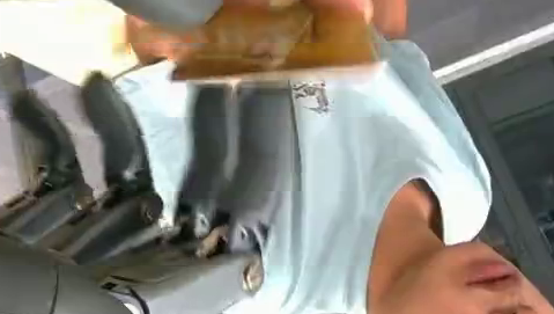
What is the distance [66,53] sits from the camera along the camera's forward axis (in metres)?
0.565

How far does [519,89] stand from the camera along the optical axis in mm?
3698

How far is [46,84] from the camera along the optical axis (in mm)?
1872

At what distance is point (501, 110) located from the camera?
12.130 feet

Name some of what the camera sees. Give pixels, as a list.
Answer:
- card [267, 50]

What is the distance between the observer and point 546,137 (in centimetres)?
365.7

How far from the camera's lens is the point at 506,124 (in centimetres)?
369.3

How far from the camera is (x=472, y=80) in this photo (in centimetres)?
372.1
